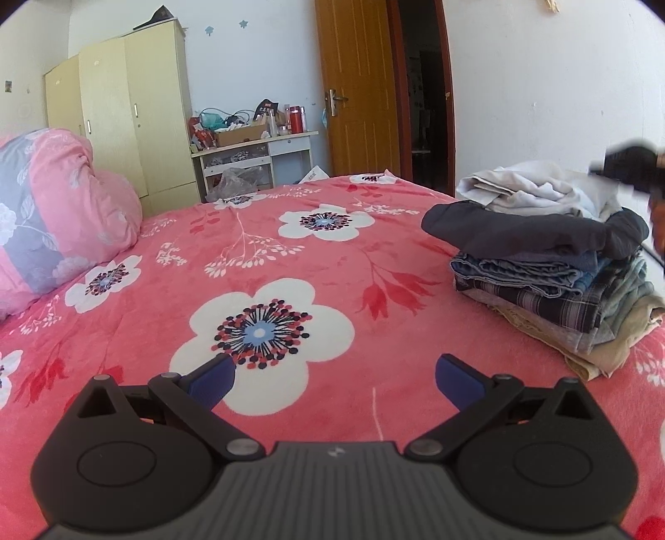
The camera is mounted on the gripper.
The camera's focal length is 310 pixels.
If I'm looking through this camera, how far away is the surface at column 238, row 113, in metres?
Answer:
Maybe 1.992 m.
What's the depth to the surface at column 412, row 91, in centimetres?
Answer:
Estimated at 246.1 cm.
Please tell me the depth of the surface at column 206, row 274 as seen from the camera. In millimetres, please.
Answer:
547 mm from the camera.
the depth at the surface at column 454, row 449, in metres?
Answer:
The surface at column 454, row 449 sits about 0.059 m away.
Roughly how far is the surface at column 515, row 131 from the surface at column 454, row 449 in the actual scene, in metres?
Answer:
That's roughly 1.668 m.
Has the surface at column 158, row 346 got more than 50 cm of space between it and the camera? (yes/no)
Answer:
No
